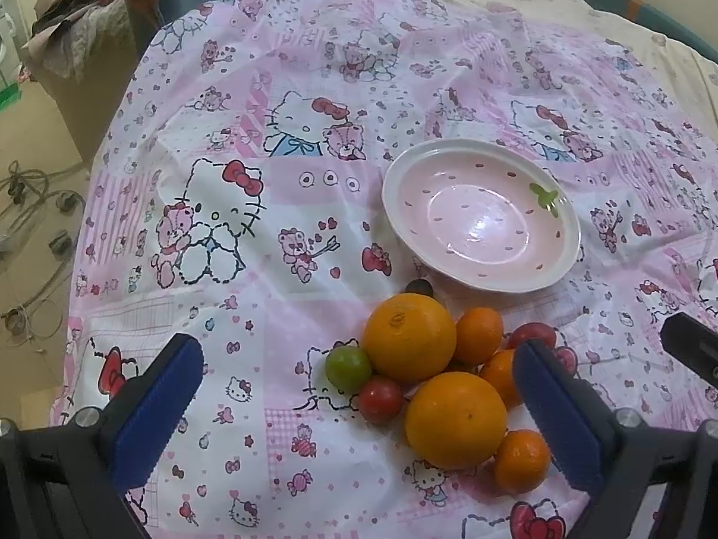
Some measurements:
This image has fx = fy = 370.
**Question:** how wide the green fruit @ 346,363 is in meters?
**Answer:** 0.030 m

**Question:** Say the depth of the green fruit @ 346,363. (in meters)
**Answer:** 0.224 m

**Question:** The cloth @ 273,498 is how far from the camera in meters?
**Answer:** 0.168 m

